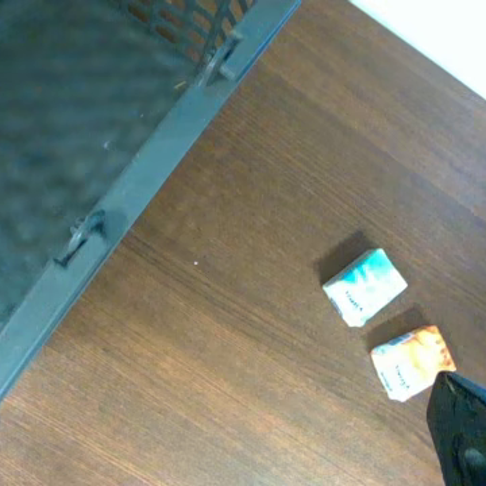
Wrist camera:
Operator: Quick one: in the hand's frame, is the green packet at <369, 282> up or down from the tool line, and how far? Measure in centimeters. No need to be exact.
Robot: 17 down
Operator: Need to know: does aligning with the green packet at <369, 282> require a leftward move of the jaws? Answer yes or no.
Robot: No.
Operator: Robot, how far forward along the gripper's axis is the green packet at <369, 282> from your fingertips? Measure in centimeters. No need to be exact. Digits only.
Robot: 33
